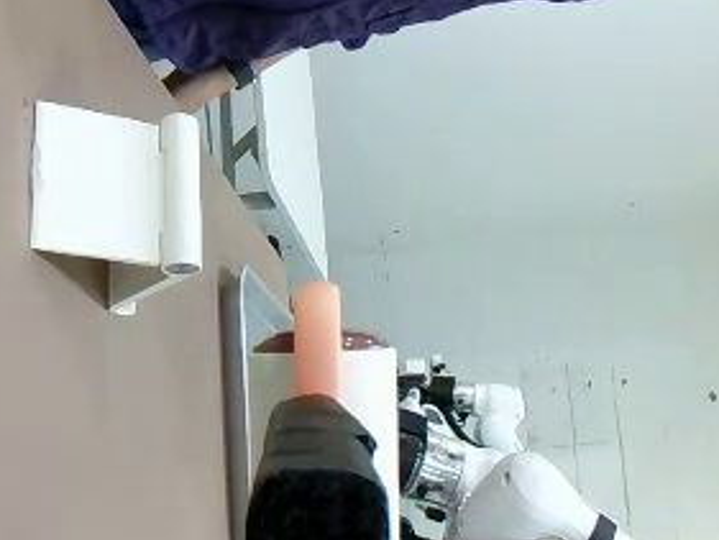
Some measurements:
Which has the lower depth value, the point at <37, 482> or the point at <507, 257>? Reply in plain English. -> the point at <37, 482>
Depth to the point at <382, 124>, please. Reply in plain English. -> 12.2ft from the camera.
I'm wondering how far the point at <198, 93> is from the point at <477, 502>. Reply in plain English. -> I get 1.8ft.
Estimate depth: the point at <198, 93>. Reply in plain English. -> Its depth is about 3.4ft.
Which is closer to where the photo was taken from, the point at <477, 502> or the point at <382, 144>? Reply in plain English. -> The point at <477, 502> is in front.
I need to know if the point at <643, 326> is closer than 30ft to the camera. (yes/no) -> Yes.
Roughly how far is the point at <37, 482> from the point at <643, 326> in the actual scene? Reply in plain English. -> Somewhere around 12.8ft.
